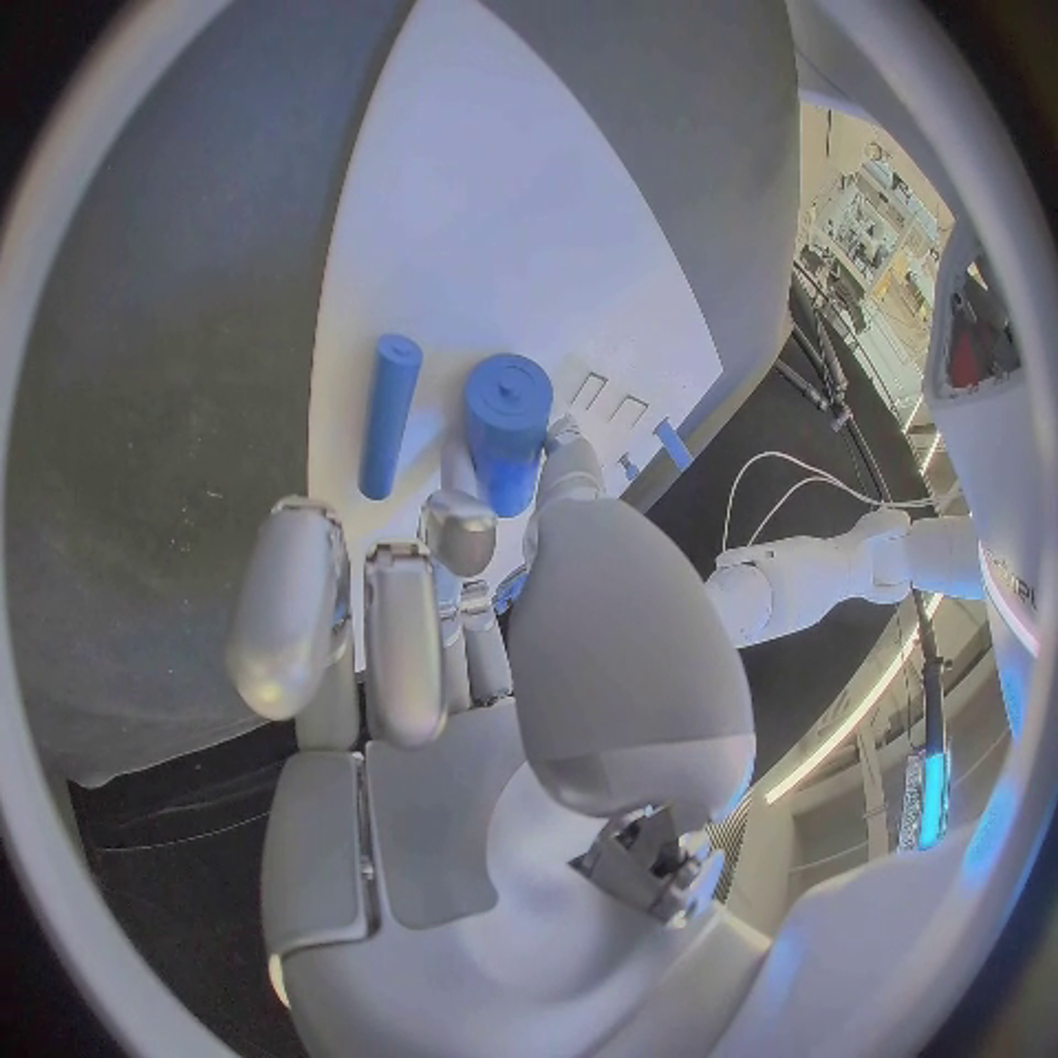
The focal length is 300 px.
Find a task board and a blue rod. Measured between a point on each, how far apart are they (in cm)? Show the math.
Task board: at (554, 199), depth ≈ 7.4 cm
Blue rod: at (389, 411), depth ≈ 8.1 cm
Offset across the image ≈ 7.7 cm
Depth offset = 8.1 − 7.4 = 0.7 cm
Straight-line distance = √(offset across the image² + depth offset²) = √(7.7² + 0.7²) = 7.7 cm
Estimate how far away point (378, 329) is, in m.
0.08
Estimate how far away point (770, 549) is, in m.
0.33
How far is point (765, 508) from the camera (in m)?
0.60
